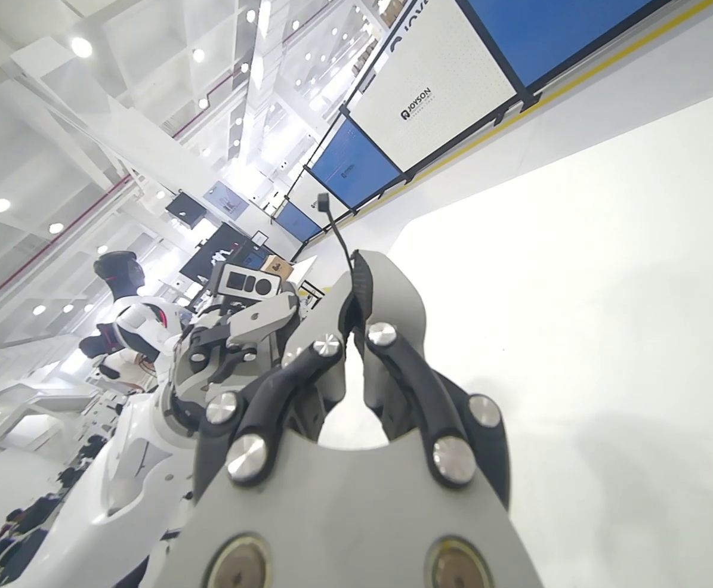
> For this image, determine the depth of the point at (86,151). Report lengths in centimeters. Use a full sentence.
The point at (86,151) has a depth from the camera of 438.2 cm.
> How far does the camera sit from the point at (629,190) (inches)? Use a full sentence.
The distance from the camera to the point at (629,190) is 10.6 in.
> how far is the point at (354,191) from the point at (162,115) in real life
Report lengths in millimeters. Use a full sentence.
Between the point at (162,115) and the point at (354,191), the distance is 4280 mm.
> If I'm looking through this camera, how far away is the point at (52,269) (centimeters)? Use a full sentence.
From the viewpoint of this photo, the point at (52,269) is 478.1 cm away.
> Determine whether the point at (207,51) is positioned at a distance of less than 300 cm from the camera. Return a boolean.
False
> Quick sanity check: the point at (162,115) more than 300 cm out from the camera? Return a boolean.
True
